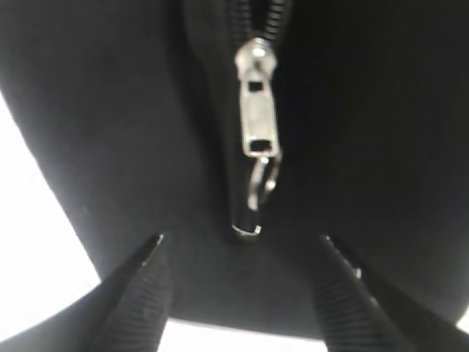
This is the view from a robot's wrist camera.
Input: Estimate how far the zipper at (256, 44) sits to the left or right of the gripper tips.
Output: 3 millimetres right.
